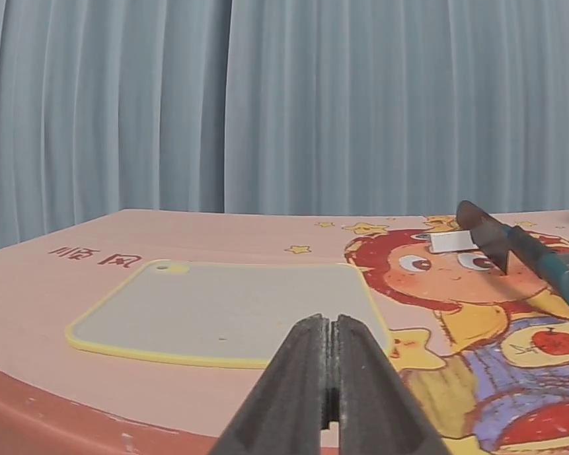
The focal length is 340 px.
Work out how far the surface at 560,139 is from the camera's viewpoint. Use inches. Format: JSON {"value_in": 40.6}
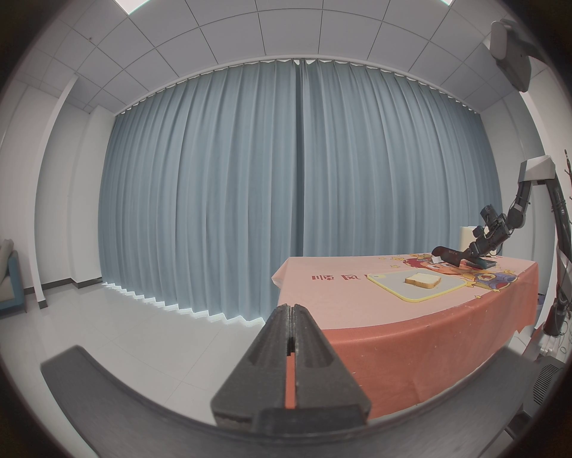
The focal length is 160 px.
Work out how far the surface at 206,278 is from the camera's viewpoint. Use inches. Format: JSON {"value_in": 50.8}
